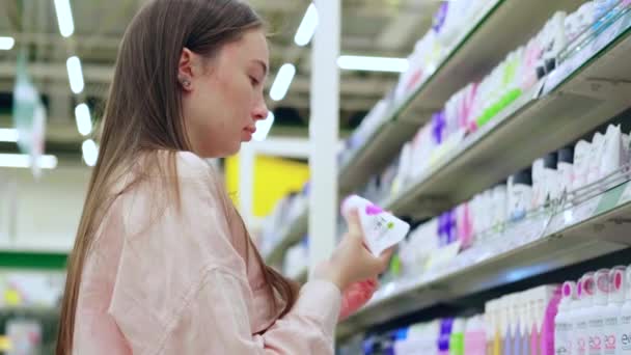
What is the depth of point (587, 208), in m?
2.391
